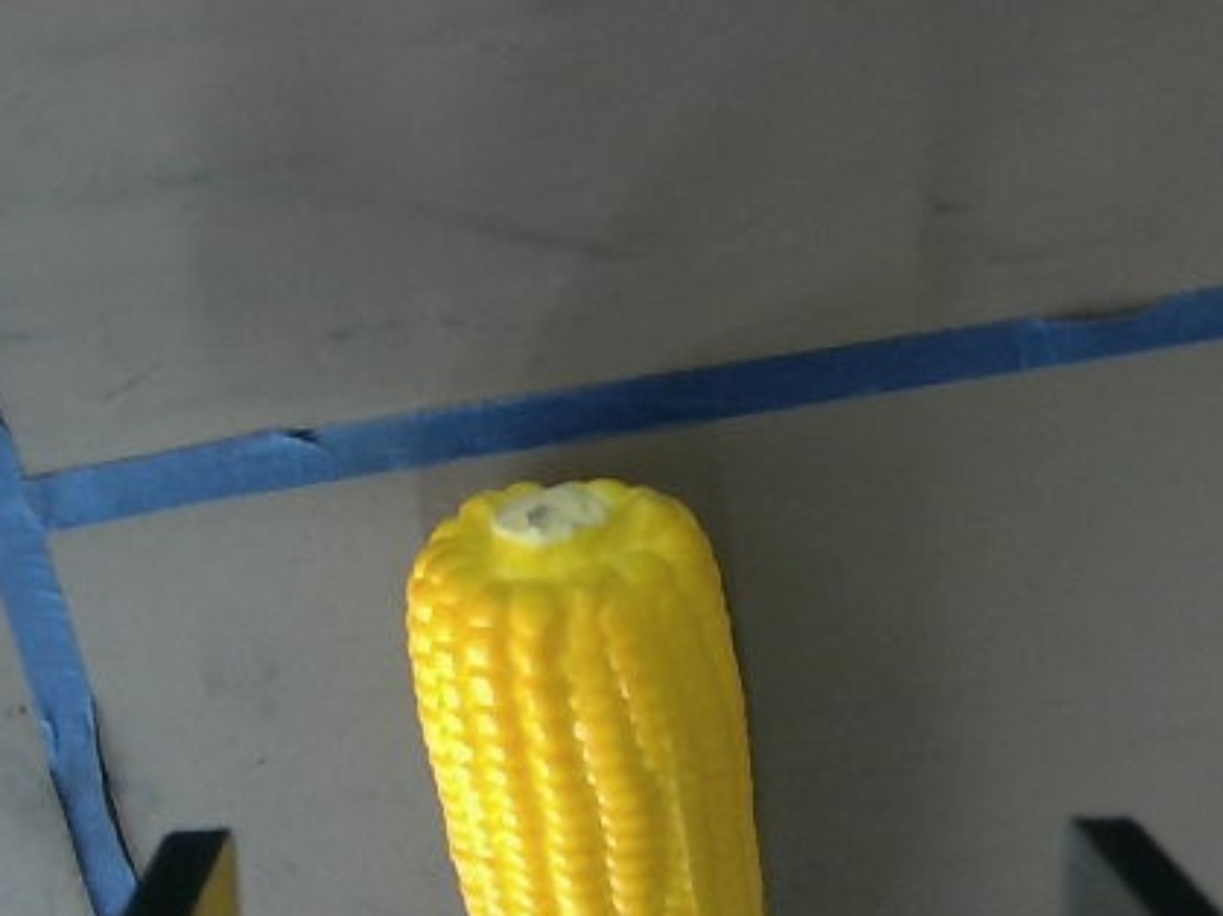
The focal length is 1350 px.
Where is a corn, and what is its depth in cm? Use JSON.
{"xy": [579, 704], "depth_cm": 19.6}
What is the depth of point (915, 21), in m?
0.21
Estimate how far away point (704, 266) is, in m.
0.22
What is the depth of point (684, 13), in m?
0.20
